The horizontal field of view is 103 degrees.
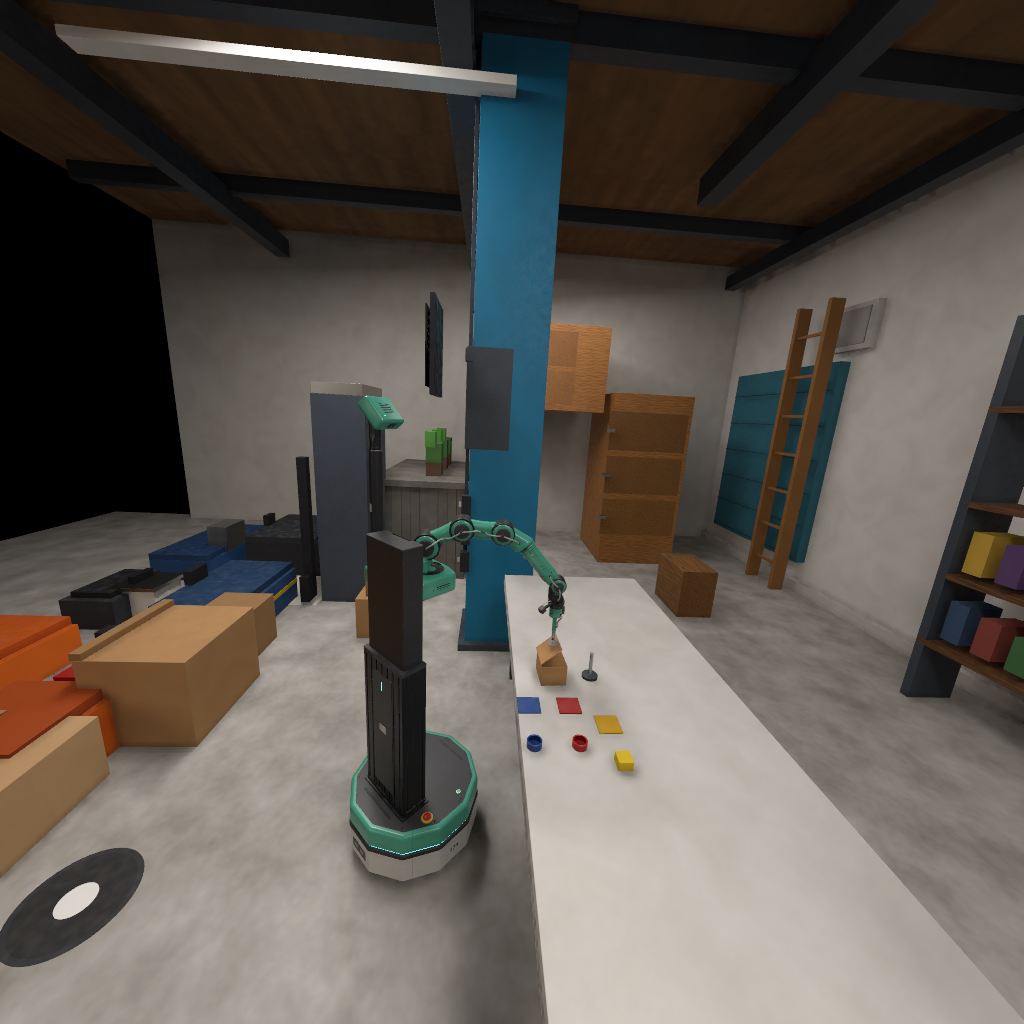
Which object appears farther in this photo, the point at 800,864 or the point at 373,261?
the point at 373,261

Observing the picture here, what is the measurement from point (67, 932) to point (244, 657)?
1.326 meters

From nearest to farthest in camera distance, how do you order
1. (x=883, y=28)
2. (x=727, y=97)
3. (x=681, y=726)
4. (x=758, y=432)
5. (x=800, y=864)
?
1. (x=800, y=864)
2. (x=681, y=726)
3. (x=883, y=28)
4. (x=727, y=97)
5. (x=758, y=432)

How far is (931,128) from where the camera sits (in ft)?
10.262

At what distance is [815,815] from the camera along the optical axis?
1.211 metres

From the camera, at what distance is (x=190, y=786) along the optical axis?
1.988 meters

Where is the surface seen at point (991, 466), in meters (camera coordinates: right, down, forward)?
(3.062, -0.291, 2.590)

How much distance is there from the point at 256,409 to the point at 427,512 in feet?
12.206

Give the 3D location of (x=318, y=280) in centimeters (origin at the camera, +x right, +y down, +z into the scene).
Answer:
(-275.5, -329.6, 577.5)

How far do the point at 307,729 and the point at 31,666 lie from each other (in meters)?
1.902

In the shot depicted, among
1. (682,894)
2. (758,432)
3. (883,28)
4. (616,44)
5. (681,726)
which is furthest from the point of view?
(758,432)

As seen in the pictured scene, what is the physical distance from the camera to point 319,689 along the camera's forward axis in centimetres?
271.7

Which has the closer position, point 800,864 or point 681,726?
point 800,864

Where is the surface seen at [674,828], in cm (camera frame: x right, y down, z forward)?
(46.0, 89.6, 114.9)

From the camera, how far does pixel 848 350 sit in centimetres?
422.2

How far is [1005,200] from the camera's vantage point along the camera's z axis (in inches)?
119.30

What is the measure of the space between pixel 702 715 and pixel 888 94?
4052 mm

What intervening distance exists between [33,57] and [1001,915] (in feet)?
21.926

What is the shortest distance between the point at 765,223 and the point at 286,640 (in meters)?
6.599

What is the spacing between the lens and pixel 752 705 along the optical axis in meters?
2.797

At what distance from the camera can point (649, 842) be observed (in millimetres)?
1106

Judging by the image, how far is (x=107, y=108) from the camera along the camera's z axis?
2971 millimetres

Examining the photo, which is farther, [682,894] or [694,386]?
[694,386]
